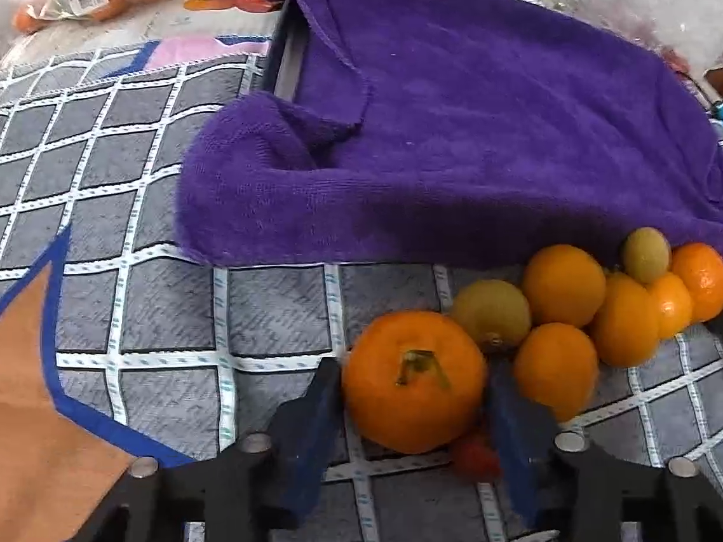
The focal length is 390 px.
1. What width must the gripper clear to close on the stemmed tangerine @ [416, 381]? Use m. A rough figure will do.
0.04
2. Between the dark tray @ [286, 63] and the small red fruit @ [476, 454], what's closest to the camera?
small red fruit
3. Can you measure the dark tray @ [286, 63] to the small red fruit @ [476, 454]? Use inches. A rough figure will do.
7
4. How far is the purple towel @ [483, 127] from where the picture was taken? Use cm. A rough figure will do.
19
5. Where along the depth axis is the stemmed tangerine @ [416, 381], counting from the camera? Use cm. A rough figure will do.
10
